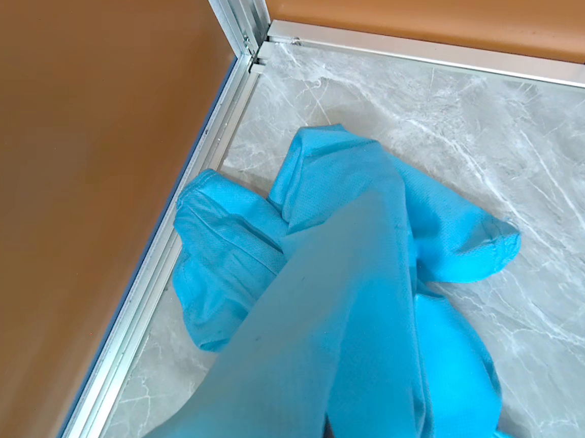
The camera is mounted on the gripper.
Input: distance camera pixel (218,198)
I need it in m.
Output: 0.291 m
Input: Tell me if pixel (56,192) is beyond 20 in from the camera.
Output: no
